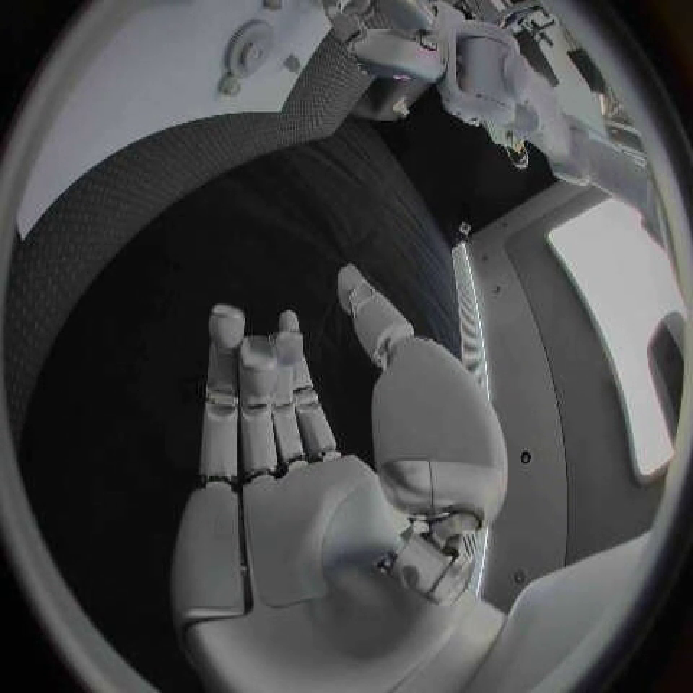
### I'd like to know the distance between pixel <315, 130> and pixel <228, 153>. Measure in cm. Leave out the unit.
33.9

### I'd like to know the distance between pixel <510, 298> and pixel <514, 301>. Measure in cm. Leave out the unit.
7.7

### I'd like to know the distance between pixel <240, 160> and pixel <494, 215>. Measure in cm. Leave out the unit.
348.9

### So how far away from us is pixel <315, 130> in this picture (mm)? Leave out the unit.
430

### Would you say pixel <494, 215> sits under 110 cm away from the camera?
no

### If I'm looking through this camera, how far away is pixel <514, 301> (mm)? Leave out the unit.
1679

